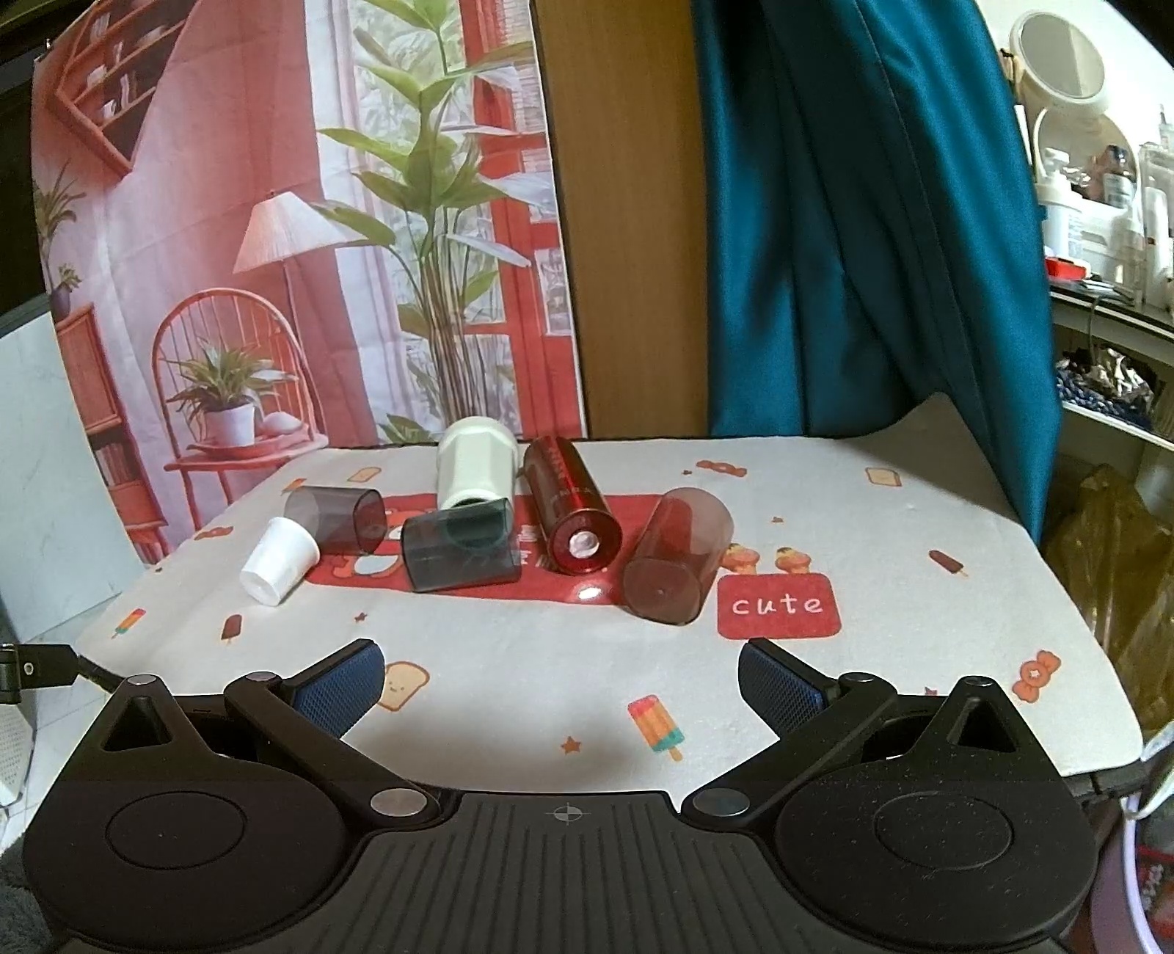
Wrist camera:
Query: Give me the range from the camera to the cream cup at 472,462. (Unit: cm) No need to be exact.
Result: About 51 cm.
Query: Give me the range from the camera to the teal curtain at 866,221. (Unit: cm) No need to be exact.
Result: About 42 cm.
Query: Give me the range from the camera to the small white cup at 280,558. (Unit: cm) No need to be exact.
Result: About 46 cm.
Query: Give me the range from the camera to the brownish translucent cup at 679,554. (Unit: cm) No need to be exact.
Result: About 37 cm.
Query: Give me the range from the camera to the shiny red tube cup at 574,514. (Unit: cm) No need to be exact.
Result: About 44 cm.
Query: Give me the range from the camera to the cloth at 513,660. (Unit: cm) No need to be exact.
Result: About 38 cm.
